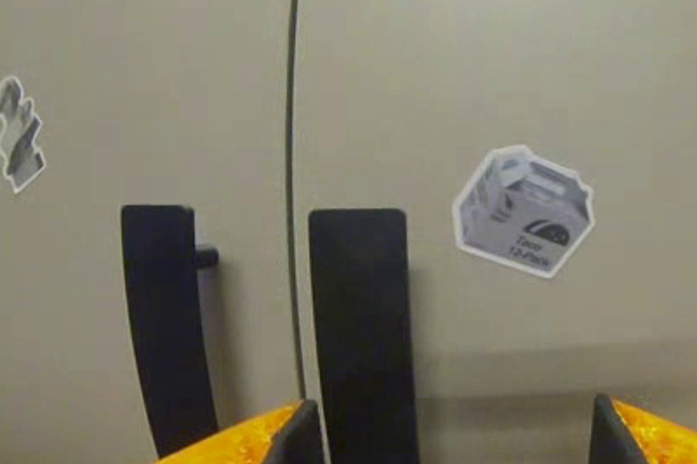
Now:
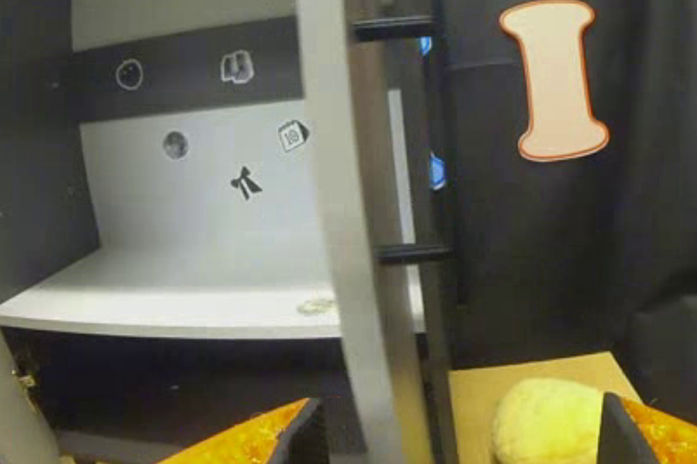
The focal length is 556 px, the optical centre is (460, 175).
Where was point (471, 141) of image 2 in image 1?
hidden
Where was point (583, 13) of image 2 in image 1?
out of view
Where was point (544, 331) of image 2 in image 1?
out of view
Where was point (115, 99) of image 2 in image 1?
hidden
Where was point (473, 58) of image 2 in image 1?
hidden
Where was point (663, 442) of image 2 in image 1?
on the gripper
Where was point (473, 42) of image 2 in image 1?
hidden
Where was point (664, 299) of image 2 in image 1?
out of view
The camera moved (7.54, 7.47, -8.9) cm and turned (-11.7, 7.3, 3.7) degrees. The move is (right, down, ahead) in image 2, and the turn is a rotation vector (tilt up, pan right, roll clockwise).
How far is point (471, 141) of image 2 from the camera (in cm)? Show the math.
Same point in image 1: hidden, so can't triangulate
Depth by eye ≈ 95.2 cm
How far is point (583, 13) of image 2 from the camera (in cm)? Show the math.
Same point in image 1: out of view, so can't triangulate
Depth by eye ≈ 95.6 cm
